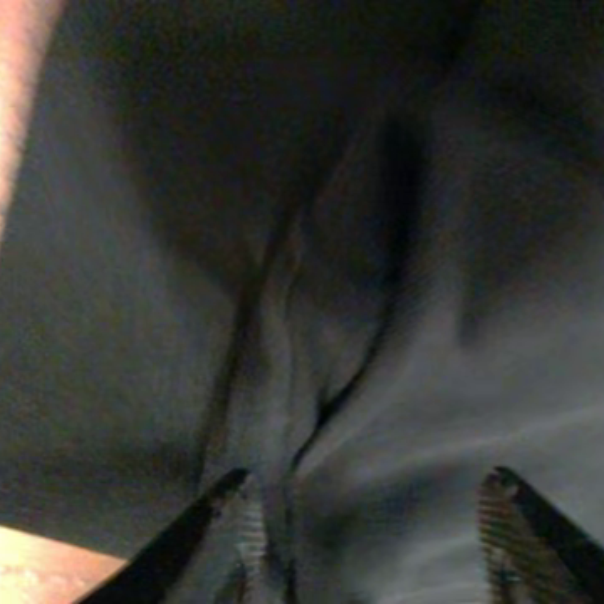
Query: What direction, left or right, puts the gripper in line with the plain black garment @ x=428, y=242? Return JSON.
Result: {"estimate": "right"}
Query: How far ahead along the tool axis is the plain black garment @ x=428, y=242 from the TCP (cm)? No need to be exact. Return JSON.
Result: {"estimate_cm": 5}
